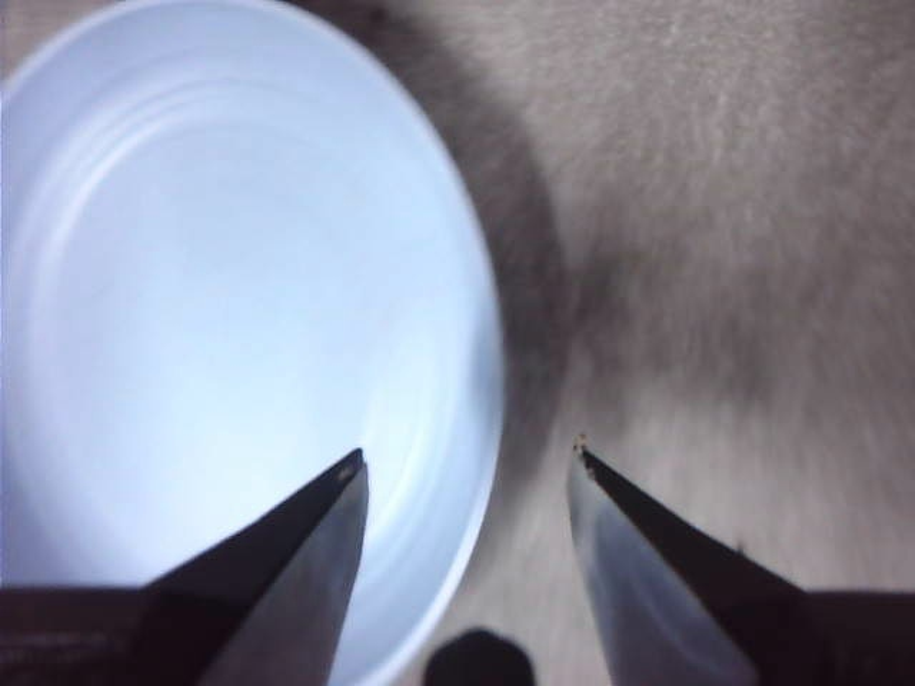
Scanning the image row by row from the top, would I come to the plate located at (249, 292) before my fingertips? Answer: Yes.
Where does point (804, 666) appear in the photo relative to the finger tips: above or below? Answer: Point (804, 666) appears below the finger tips in the photo.
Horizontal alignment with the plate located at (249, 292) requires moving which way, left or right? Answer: Left, no doubt.
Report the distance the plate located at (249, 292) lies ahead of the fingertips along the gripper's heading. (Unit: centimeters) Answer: Roughly 8 cm ahead of the tips.
